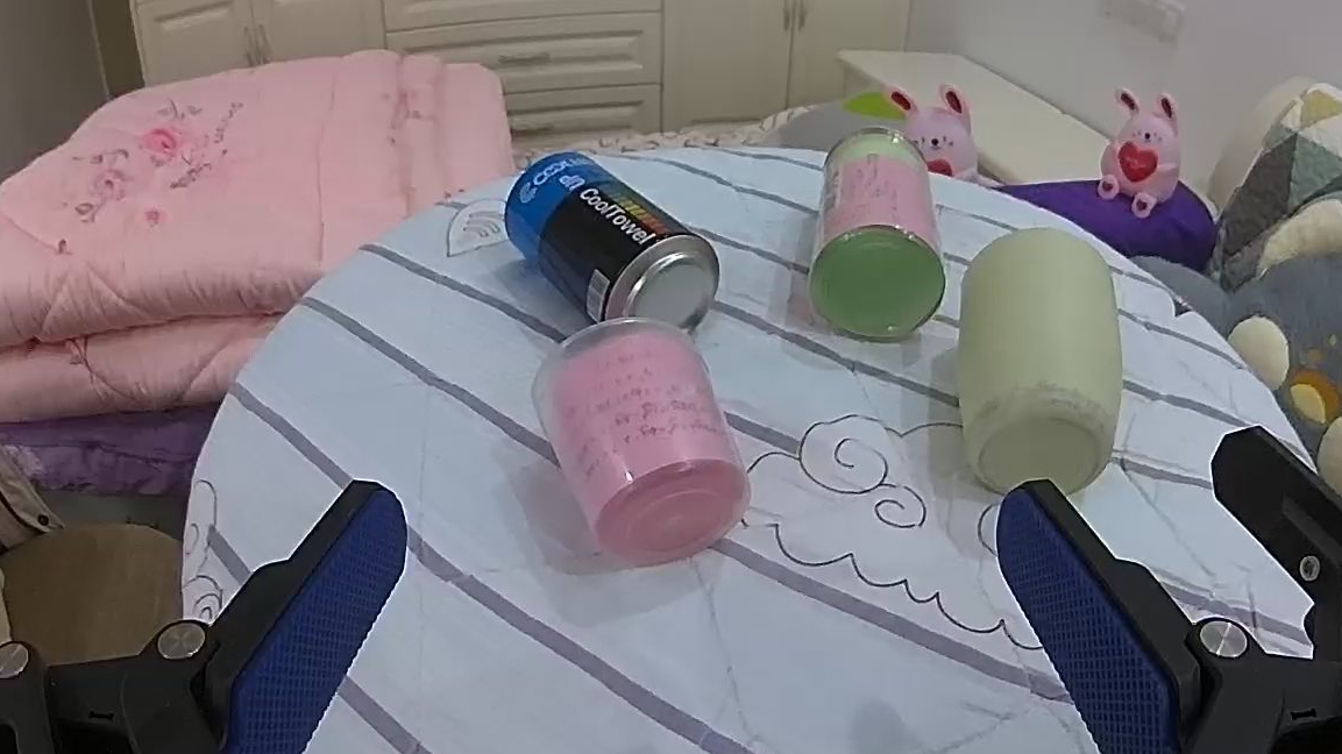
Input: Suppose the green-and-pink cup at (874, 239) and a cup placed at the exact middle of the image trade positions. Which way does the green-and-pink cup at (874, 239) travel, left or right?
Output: left
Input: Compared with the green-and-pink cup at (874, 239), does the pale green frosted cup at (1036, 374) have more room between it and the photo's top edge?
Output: yes
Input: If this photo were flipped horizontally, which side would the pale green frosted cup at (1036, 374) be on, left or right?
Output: left
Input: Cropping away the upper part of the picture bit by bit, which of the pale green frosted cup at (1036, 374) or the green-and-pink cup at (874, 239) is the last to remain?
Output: the pale green frosted cup
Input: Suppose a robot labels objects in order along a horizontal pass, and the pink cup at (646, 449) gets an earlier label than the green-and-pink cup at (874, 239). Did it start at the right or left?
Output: left
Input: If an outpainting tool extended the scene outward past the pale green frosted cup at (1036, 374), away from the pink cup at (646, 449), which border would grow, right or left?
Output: right
